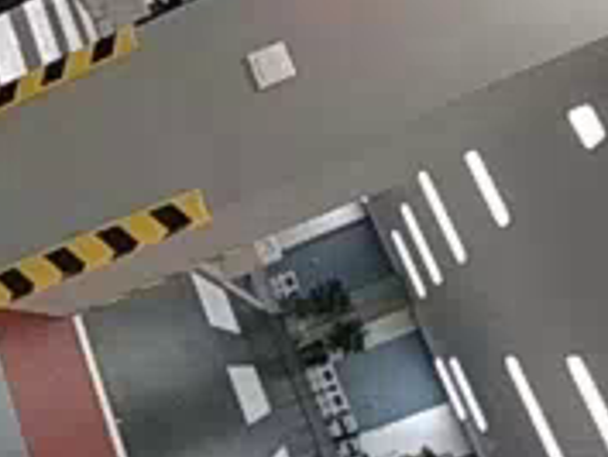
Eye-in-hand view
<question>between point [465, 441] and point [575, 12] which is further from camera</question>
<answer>point [465, 441]</answer>
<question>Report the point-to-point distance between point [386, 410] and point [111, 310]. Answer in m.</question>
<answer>8.8m</answer>
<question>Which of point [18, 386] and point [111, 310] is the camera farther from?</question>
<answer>point [111, 310]</answer>
